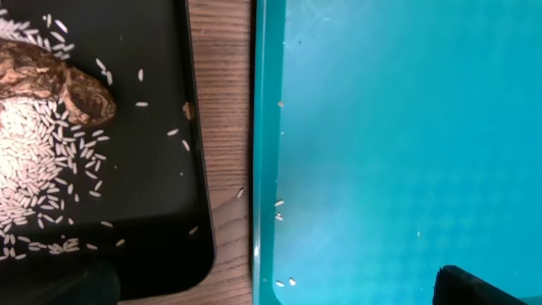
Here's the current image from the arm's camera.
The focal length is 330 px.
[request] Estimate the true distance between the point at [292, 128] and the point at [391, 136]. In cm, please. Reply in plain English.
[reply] The distance separating the point at [292, 128] and the point at [391, 136] is roughly 6.5 cm.
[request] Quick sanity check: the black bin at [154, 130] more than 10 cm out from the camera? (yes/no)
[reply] yes
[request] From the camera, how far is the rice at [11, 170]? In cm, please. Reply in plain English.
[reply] The distance from the camera to the rice at [11, 170] is 18.2 cm.
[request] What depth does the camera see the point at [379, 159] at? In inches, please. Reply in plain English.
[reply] The estimated depth of the point at [379, 159] from the camera is 8.4 in.
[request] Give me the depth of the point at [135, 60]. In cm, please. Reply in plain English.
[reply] The point at [135, 60] lies at roughly 17.8 cm from the camera.
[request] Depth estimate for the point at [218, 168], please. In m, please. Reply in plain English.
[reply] The distance between the lens and the point at [218, 168] is 0.205 m.
